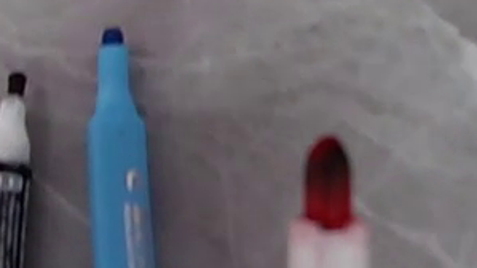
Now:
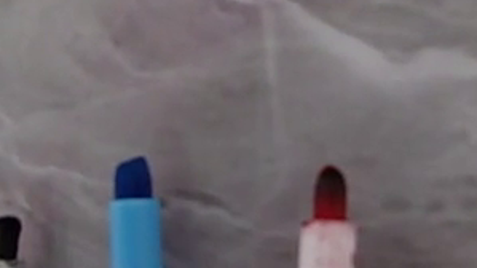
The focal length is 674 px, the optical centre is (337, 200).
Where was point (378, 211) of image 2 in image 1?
[244, 51]
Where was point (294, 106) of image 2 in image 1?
[197, 0]
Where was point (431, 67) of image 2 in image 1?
out of view
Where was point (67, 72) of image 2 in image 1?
out of view
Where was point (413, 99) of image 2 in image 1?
out of view
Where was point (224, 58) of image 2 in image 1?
out of view
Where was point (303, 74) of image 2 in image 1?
out of view
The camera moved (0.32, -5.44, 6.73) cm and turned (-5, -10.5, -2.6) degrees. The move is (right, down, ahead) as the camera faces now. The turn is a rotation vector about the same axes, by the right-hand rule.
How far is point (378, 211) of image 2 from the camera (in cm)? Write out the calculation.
Same point in image 1: (244, 51)
Lens distortion: small
Corrected for the turn = (244, 51) rotated by (5, 10.5, 2.6) degrees = (376, -12)
Parallax in y = -12 - 211 = -223 px
Pixels from centre = -12 - 200 = -212 px
Depth = (focal length * move down - pixels from centre * move ahead) / parallax = (674 * (-5.44) - (-212) * 6.73) / (-223) = (-3666.56 - (-1426.76)) / (-223) = -2239.8 / (-223) = 10.0 cm
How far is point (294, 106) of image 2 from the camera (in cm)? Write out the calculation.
Same point in image 1: (197, 0)
Lens distortion: too large to triangulate
Depth ~ 10.2 cm
